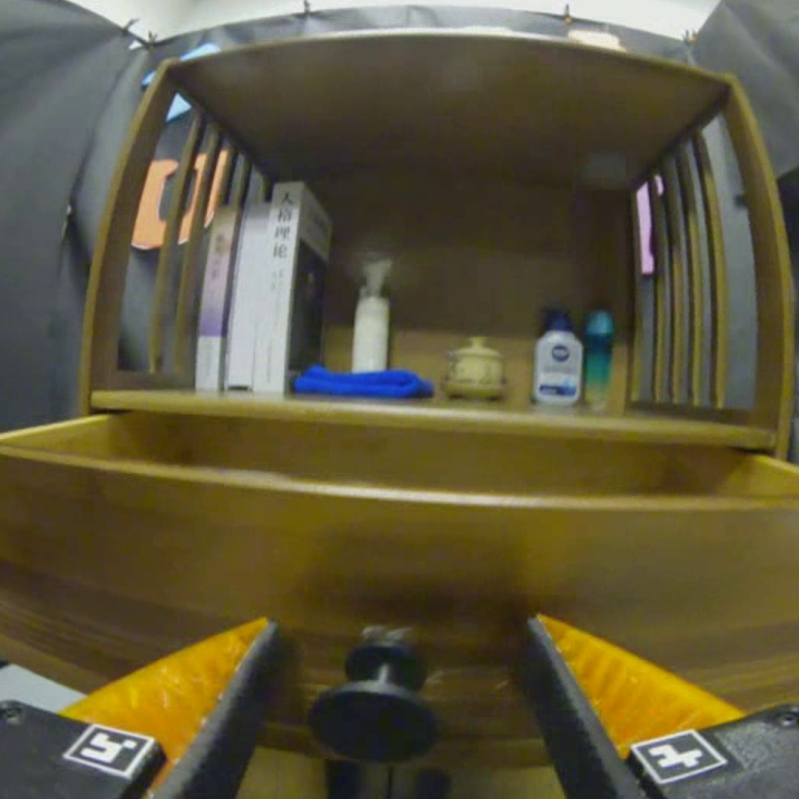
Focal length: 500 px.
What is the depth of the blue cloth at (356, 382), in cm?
53.7
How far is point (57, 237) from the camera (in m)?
0.965
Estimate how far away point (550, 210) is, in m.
0.623
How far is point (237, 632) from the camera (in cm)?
13.1
